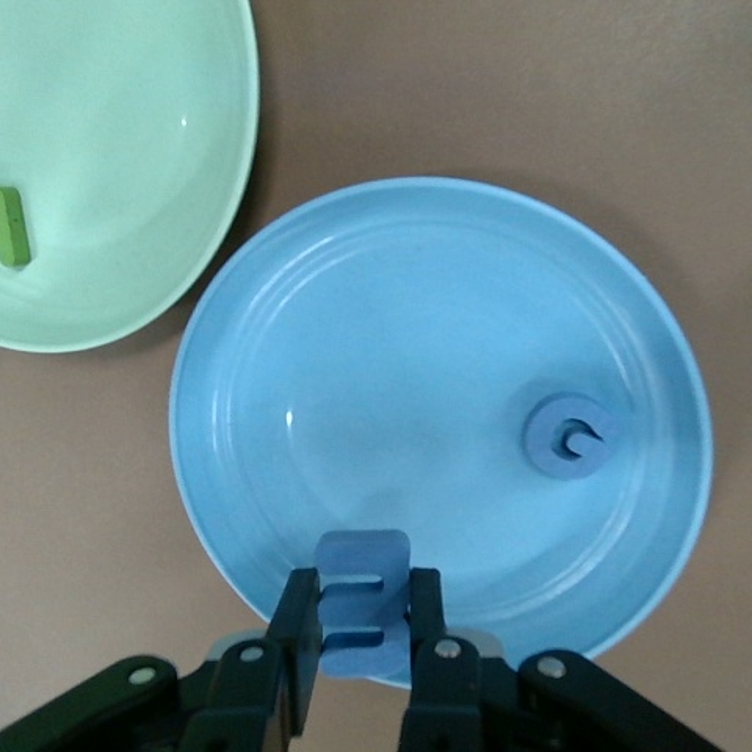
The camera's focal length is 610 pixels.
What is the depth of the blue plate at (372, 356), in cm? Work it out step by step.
Physical span ≈ 19.3 cm
Opposite edges: (175, 366), (709, 458)
Span in pixels = √((709 − 175)² + (458 − 366)²) = 542 px
Depth = focal length × physical span / span in pixels = 610 × 19.3 / 542 = 21.7 cm
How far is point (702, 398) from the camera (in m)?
0.195
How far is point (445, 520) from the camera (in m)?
0.251
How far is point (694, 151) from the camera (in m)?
0.202
